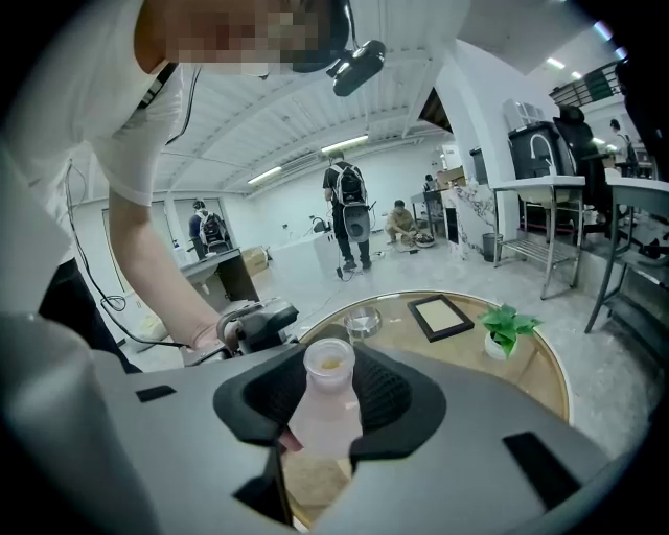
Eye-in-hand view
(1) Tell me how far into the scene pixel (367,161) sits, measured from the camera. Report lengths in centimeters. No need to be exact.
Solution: 424 cm
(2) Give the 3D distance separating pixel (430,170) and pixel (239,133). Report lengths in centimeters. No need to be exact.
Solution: 512 cm
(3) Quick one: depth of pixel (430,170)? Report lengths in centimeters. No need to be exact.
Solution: 397 cm
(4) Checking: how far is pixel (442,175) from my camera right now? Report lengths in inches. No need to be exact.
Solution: 85 in
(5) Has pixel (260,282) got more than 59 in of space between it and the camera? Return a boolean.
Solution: true
